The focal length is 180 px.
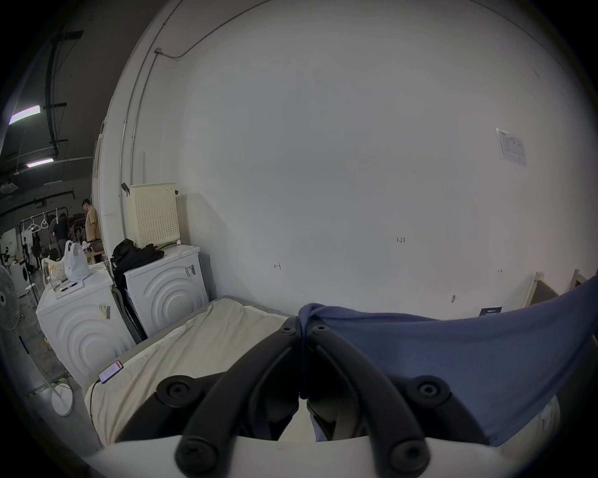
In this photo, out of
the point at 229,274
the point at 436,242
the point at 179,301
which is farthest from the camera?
the point at 229,274

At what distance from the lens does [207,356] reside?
0.59 m

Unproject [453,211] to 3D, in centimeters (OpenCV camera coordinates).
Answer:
(66.4, -12.3, 57.3)

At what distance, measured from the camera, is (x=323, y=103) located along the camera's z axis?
2.218 ft

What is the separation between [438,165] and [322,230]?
0.61m

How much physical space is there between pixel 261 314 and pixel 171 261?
652 millimetres

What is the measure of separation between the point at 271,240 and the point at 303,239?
0.19 meters

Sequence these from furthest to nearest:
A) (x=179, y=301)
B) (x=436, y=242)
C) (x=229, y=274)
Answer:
(x=229, y=274) > (x=179, y=301) > (x=436, y=242)

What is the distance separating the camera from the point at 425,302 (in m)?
0.70

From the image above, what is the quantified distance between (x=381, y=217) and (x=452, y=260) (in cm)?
40.3

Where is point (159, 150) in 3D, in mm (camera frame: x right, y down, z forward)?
(-1404, -897, 1272)

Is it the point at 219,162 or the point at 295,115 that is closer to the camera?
the point at 295,115

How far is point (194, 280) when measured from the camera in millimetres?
1088

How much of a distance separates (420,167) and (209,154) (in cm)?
124.4

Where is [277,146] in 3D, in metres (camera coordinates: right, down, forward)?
(-0.110, -0.477, 0.822)

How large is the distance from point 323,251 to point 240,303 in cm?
61.0

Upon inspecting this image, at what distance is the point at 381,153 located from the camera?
2.125 ft

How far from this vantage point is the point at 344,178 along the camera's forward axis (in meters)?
0.74

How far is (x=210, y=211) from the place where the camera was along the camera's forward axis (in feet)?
3.72

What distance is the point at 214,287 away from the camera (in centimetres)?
131.4

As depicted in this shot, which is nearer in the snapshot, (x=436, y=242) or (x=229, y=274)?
(x=436, y=242)

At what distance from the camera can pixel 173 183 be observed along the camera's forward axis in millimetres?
1090

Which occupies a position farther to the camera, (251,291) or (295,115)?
(251,291)
